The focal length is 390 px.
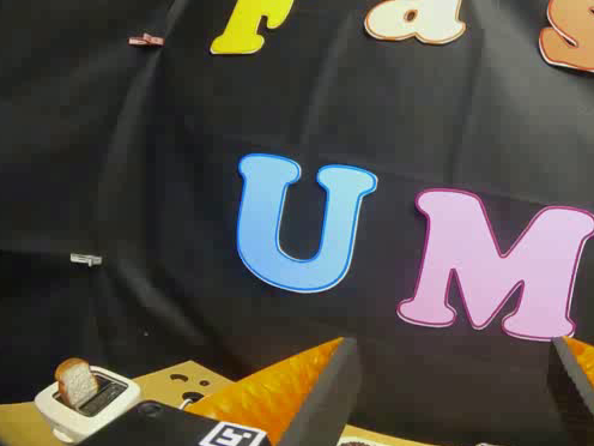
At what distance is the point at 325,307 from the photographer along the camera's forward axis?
0.804m

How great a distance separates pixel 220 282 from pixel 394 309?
0.433 m

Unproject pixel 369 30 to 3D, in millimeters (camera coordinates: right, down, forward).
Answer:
(128, -490, 778)

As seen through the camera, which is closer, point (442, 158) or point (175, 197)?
point (442, 158)

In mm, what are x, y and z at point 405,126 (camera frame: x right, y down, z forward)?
(205, -217, 726)

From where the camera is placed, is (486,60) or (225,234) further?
(225,234)

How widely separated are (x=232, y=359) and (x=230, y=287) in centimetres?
21.5

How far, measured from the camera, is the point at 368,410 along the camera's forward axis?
30.06 inches

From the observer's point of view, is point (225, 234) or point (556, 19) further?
point (225, 234)

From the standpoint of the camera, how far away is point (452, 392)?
0.676m

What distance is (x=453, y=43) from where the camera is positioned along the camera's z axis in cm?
68.3

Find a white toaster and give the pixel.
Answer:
[95, 409]

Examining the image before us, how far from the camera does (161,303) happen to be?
3.541 feet

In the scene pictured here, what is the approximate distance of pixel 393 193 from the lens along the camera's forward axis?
0.733 meters

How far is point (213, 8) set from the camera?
3.408 ft

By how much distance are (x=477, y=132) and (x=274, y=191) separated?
1.465 feet

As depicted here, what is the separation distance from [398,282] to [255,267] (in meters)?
0.327

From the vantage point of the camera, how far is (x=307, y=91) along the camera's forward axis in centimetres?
84.1
